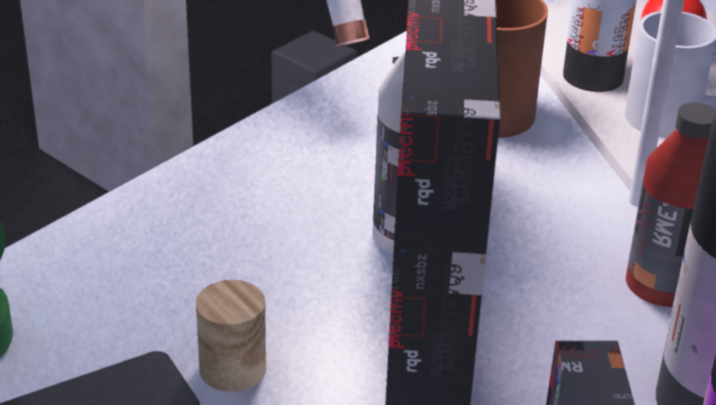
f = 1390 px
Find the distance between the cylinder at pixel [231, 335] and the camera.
About 983 mm.
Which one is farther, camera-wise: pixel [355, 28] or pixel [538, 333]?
Pixel [355, 28].
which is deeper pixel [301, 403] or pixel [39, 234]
Pixel [39, 234].
